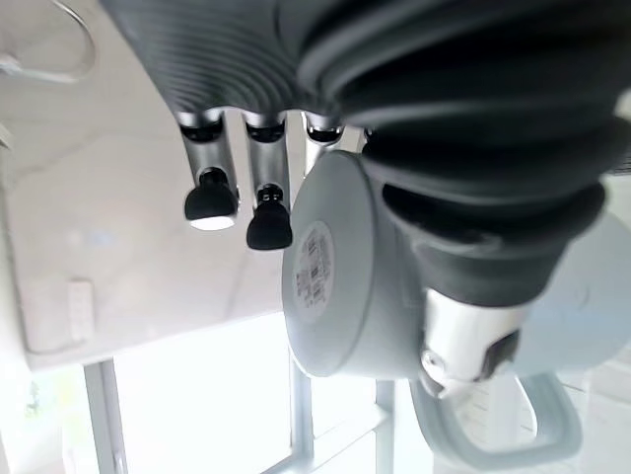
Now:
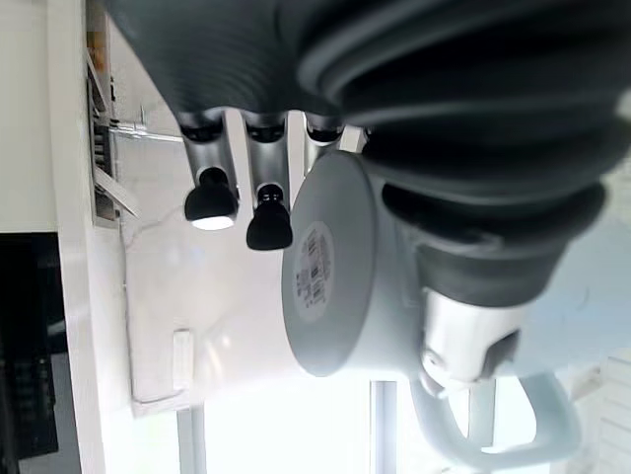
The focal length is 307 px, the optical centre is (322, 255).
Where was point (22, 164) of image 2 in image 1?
out of view
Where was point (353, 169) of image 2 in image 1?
on the gripper
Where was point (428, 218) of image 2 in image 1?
on the gripper
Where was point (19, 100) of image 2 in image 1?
out of view
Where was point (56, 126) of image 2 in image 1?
out of view
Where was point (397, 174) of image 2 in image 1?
on the gripper
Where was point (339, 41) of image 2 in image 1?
on the gripper
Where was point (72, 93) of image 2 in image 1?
out of view
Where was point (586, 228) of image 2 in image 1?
on the gripper
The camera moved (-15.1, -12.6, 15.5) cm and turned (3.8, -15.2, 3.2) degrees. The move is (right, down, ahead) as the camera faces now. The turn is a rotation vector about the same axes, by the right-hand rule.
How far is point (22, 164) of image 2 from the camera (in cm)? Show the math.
Match in image 1: out of view, so can't triangulate
Estimated depth ≈ 47.2 cm
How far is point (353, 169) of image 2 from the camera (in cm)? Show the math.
Match in image 1: it moves with the camera, so can't triangulate
Estimated depth ≈ 9.5 cm
